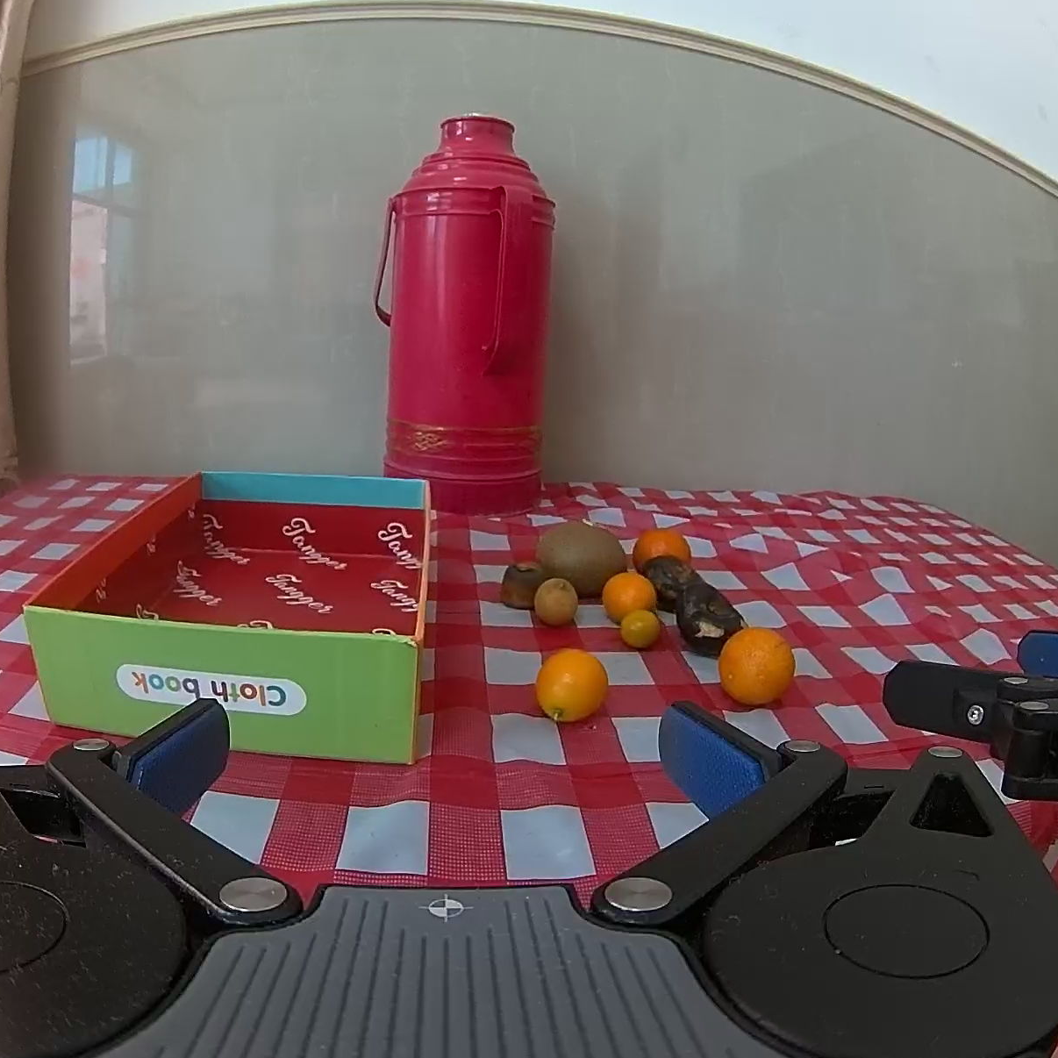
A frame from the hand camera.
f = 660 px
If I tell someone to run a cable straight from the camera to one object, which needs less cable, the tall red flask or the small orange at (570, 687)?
the small orange

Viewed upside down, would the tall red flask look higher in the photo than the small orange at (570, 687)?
no

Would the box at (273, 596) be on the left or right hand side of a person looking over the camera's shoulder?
left

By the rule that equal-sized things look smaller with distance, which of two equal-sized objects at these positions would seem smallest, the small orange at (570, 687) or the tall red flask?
the tall red flask

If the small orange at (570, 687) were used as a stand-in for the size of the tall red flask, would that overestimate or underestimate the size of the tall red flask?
underestimate

